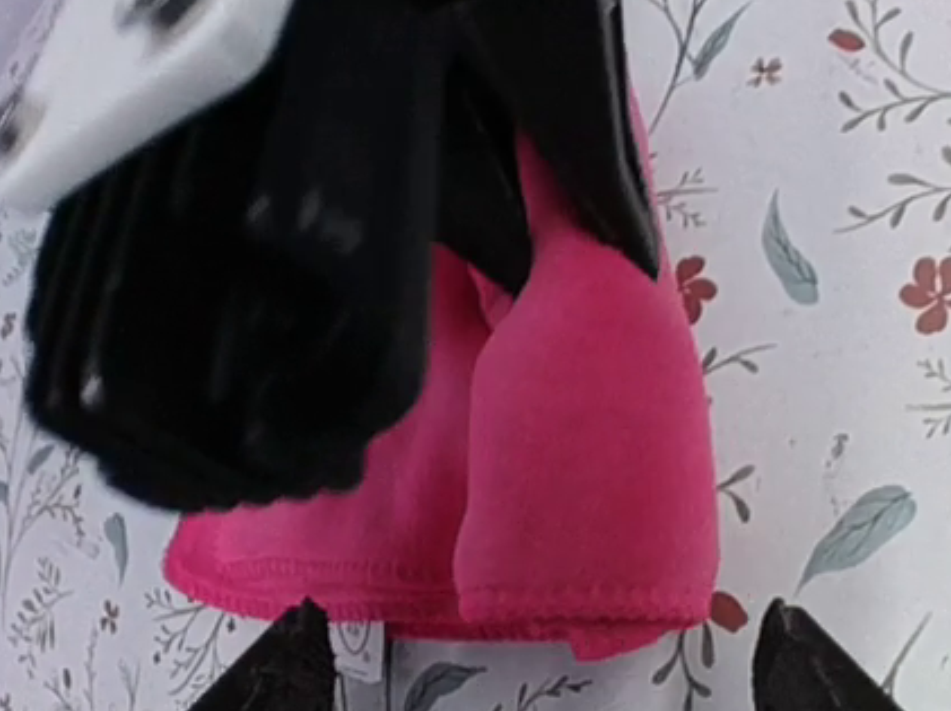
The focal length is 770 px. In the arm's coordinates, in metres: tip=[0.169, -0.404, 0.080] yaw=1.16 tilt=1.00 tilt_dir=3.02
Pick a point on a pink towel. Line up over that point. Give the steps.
Pink towel: pixel (536, 506)
Where the gripper would land: (632, 644)
Offset right in the image ≈ -0.011 m
Offset up in the image ≈ 0.023 m
Image right, in the arm's axes = (cos(yaw), sin(yaw)) = (cos(1.16), sin(1.16)) = (0.399, 0.917)
Image up, in the arm's axes = (-sin(yaw), cos(yaw)) = (-0.917, 0.399)
Move = offset right × image right + offset up × image up = -0.011 × (0.399, 0.917) + 0.023 × (-0.917, 0.399) = (-0.025, -0.001) m
New position = tip + move = (0.169, -0.404) + (-0.025, -0.001) = (0.144, -0.405) m
Length of the move = √((-0.025)² + (-0.001)²) = 0.025 m
Already lined up (within 0.02 m)? 0.025 ≥ 0.02, so no
